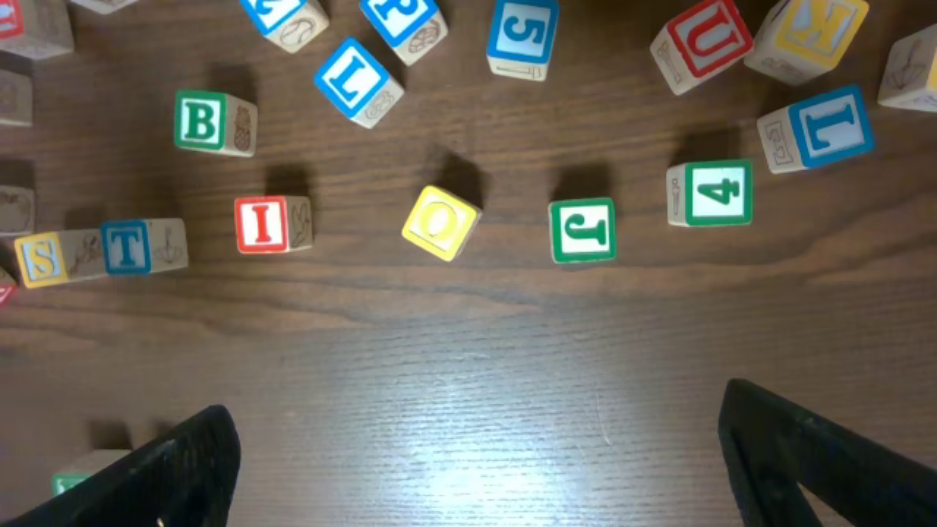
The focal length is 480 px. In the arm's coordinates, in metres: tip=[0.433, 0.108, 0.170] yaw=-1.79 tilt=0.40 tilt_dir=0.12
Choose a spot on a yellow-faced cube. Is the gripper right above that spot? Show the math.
Yellow-faced cube: pixel (444, 217)
Going straight down, the gripper lands at: (508, 307)
Error right in the picture ≈ -0.031 m
Error up in the picture ≈ 0.050 m
Picture right, in the arm's axes = (cos(yaw), sin(yaw)) = (cos(-1.79), sin(-1.79)) = (-0.217, -0.976)
Picture up, in the arm's axes = (-sin(yaw), cos(yaw)) = (0.976, -0.217)
Move = error right · picture right + error up · picture up = -0.031 · (-0.217, -0.976) + 0.050 · (0.976, -0.217) = (0.056, 0.019) m
Goal = tip + move = (0.433, 0.108) + (0.056, 0.019) = (0.489, 0.127) m
Length of the move = √(0.056² + 0.019²) = 0.059 m
Lined up (within 0.02 m)? 0.059 ≥ 0.02, so no
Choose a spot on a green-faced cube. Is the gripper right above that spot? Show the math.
Green-faced cube: pixel (710, 189)
Going straight down, the gripper lands at: (508, 307)
Error right in the picture ≈ 0.095 m
Error up in the picture ≈ 0.062 m
Picture right, in the arm's axes = (cos(yaw), sin(yaw)) = (cos(-1.79), sin(-1.79)) = (-0.217, -0.976)
Picture up, in the arm's axes = (-sin(yaw), cos(yaw)) = (0.976, -0.217)
Move = error right · picture right + error up · picture up = 0.095 · (-0.217, -0.976) + 0.062 · (0.976, -0.217) = (0.040, -0.106) m
Goal = tip + move = (0.433, 0.108) + (0.040, -0.106) = (0.473, 0.002) m
Length of the move = √(0.040² + (-0.106)²) = 0.113 m
Lined up (within 0.02 m)? 0.113 ≥ 0.02, so no
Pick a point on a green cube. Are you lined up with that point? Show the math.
Green cube: pixel (215, 119)
Going straight down, the gripper lands at: (508, 307)
Error right in the picture ≈ -0.153 m
Error up in the picture ≈ 0.101 m
Picture right, in the arm's axes = (cos(yaw), sin(yaw)) = (cos(-1.79), sin(-1.79)) = (-0.217, -0.976)
Picture up, in the arm's axes = (-sin(yaw), cos(yaw)) = (0.976, -0.217)
Move = error right · picture right + error up · picture up = -0.153 · (-0.217, -0.976) + 0.101 · (0.976, -0.217) = (0.132, 0.127) m
Goal = tip + move = (0.433, 0.108) + (0.132, 0.127) = (0.565, 0.235) m
Length of the move = √(0.132² + 0.127²) = 0.183 m
Lined up (within 0.02 m)? 0.183 ≥ 0.02, so no
